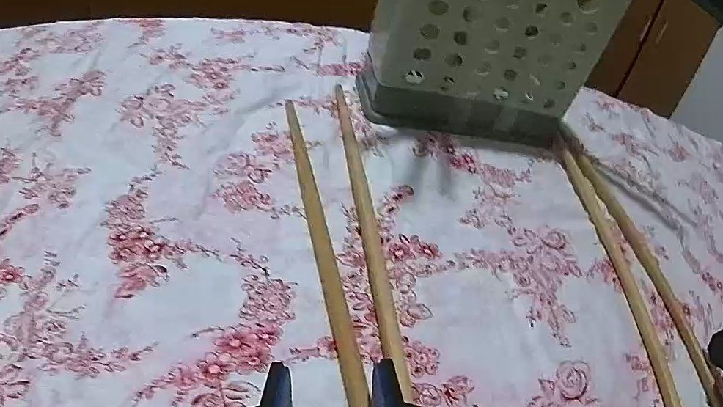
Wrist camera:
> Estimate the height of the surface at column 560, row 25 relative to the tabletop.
3.3 inches.
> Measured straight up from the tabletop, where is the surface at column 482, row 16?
3.0 inches.
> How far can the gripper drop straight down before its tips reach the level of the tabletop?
0.6 inches.
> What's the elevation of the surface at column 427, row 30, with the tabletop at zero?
2.4 inches.
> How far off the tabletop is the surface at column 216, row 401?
0.0 inches.
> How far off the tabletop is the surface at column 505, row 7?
3.3 inches.
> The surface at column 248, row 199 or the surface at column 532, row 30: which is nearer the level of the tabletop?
The surface at column 248, row 199.
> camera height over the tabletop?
5.4 inches.
